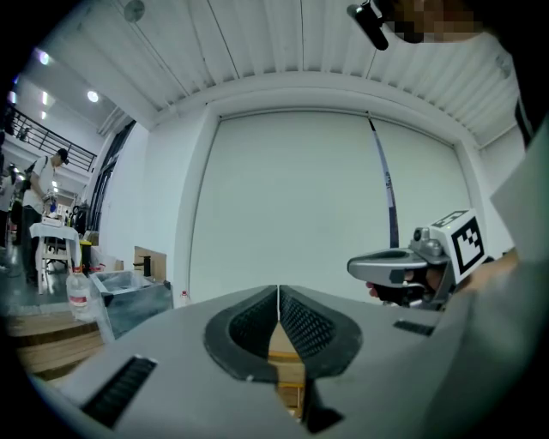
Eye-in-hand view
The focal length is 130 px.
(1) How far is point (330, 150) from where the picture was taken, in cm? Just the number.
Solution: 104.4
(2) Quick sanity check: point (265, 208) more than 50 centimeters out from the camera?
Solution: yes
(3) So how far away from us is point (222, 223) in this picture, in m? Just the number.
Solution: 1.025
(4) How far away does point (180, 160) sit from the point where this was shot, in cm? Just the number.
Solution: 101.7
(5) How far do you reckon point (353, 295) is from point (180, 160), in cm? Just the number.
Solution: 190.3
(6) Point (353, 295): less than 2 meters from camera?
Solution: yes
